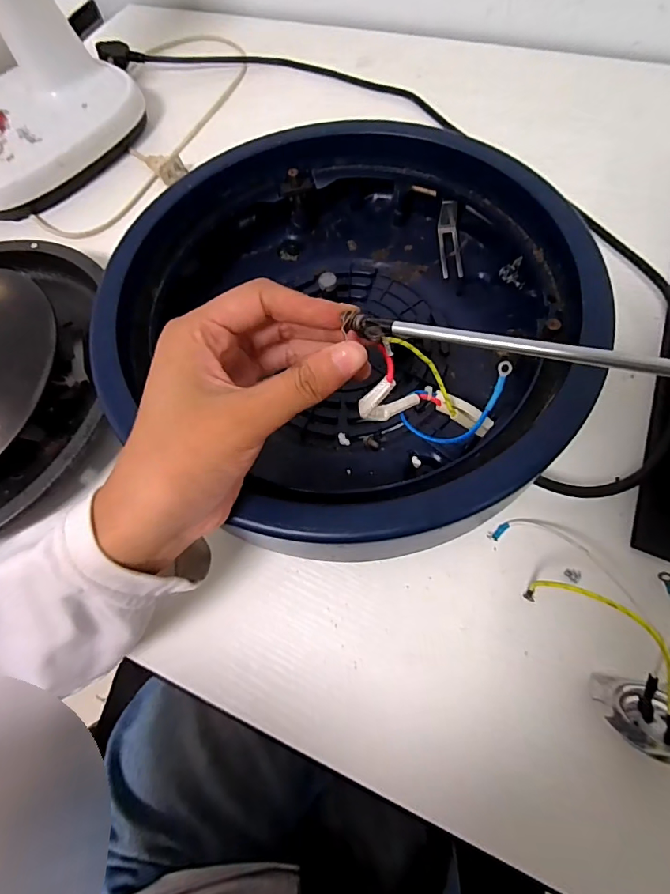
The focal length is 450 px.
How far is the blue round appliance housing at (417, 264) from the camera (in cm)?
30.1
